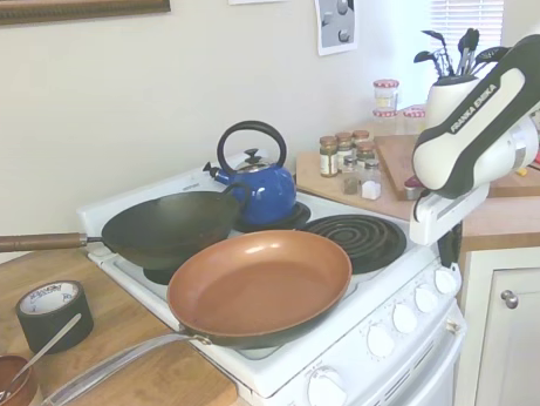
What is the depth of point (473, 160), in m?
0.557
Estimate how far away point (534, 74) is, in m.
0.462
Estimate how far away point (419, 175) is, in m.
0.626
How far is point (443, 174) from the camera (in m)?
0.589
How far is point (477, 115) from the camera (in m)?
0.529
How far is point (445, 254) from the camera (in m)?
0.827
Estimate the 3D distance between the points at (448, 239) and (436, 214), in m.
0.096
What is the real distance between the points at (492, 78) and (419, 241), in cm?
31.4
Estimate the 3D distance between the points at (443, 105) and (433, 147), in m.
0.116
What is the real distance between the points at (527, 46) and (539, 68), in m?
0.027
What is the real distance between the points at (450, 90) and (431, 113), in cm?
4.5
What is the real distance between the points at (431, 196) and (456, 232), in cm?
12.0
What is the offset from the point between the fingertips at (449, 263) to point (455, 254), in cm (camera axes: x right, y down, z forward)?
0.4, -2.0, -1.8
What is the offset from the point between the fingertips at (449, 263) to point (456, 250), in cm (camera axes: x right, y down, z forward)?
0.6, -2.7, -2.1
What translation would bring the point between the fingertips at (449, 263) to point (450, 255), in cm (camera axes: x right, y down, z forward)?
-0.8, -1.9, -2.9
